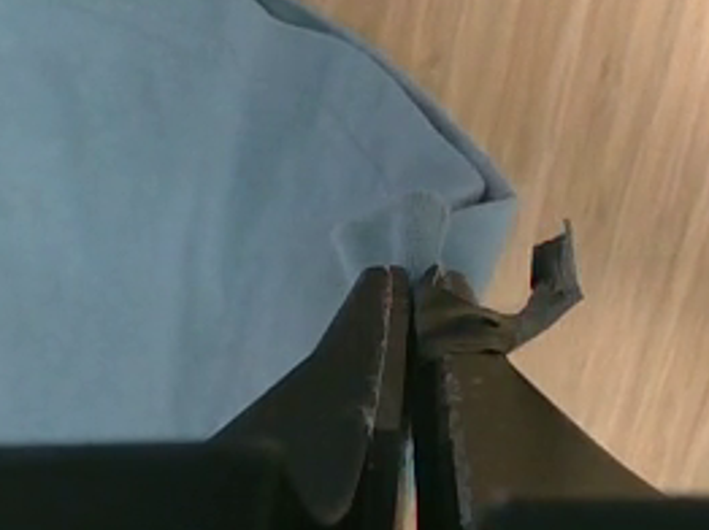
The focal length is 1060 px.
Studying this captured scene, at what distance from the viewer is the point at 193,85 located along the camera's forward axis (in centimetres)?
28.2

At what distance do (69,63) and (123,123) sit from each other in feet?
0.07

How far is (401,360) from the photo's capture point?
11.2 centimetres

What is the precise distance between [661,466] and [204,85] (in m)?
0.17

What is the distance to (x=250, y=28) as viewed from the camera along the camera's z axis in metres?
0.27

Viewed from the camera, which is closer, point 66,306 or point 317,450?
point 317,450

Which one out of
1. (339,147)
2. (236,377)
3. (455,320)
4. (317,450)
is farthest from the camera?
(236,377)

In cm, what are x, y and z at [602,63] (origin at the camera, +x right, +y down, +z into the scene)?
(6.3, -5.1, 26.2)

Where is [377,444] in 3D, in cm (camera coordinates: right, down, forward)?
(0.2, 1.5, 8.8)

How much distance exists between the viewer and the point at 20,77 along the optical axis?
29.1 centimetres

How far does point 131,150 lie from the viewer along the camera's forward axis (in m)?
0.29

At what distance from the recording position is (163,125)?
28.9 cm

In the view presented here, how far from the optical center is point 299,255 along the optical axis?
0.962 feet

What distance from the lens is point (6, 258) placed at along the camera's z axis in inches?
12.37

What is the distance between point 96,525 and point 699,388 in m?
0.28

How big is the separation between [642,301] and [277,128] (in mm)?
109

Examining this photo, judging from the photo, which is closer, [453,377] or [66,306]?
[453,377]

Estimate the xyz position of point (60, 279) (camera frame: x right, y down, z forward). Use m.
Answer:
(-0.084, 0.004, 0.314)

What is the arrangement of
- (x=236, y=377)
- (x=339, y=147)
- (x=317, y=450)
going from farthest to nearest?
1. (x=236, y=377)
2. (x=339, y=147)
3. (x=317, y=450)

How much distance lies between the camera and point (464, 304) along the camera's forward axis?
133 millimetres

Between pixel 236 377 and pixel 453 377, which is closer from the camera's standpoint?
pixel 453 377

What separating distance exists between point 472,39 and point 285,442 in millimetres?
194

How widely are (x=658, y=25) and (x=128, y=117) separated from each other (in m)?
0.14
